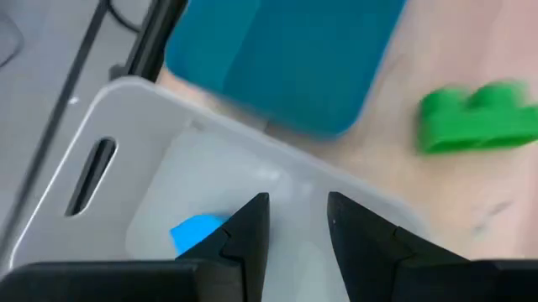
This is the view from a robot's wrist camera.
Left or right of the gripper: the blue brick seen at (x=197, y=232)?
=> left
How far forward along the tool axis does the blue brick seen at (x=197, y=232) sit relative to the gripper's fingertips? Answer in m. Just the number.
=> 0.058
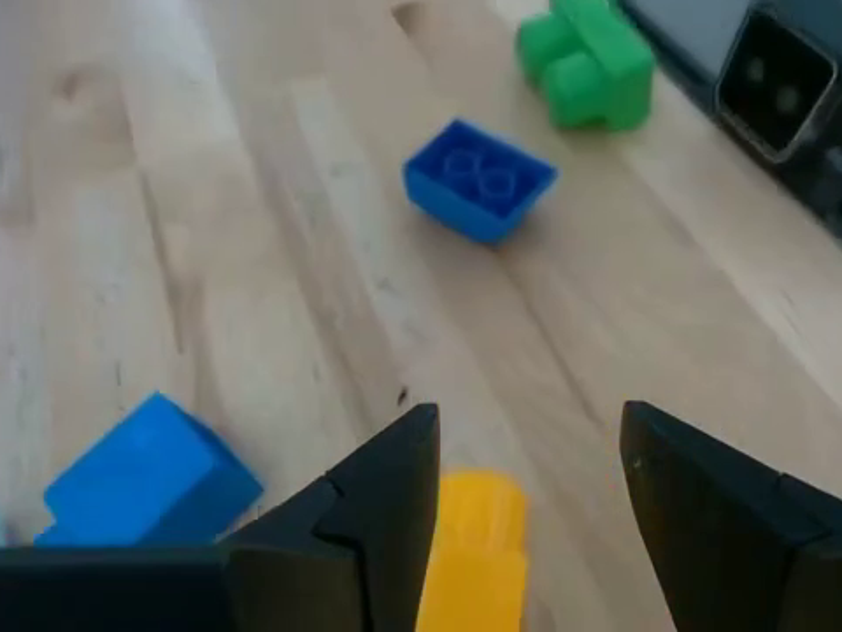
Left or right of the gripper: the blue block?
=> left
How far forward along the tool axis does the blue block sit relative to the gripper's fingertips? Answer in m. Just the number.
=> 0.029
